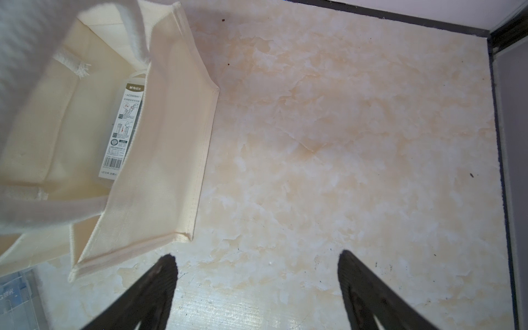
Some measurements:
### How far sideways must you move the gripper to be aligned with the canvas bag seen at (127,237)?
Left: 12.1 cm

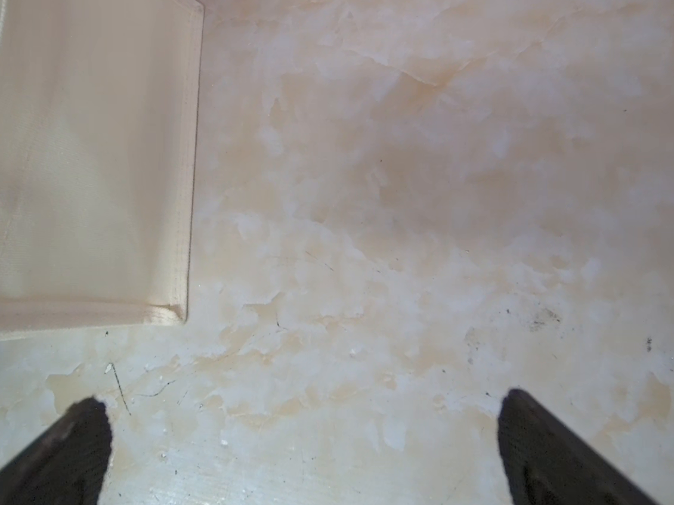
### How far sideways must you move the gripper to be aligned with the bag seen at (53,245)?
Left: 12.5 cm

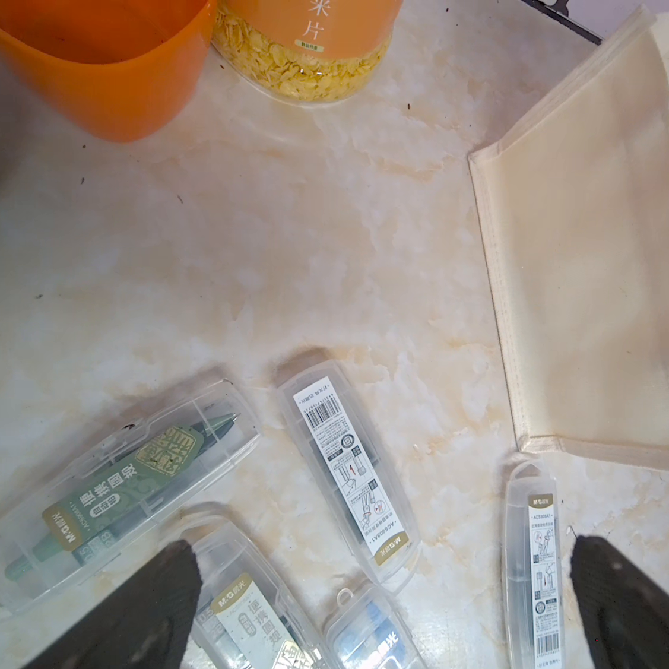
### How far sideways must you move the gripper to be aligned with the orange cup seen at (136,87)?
Left: 11.9 cm

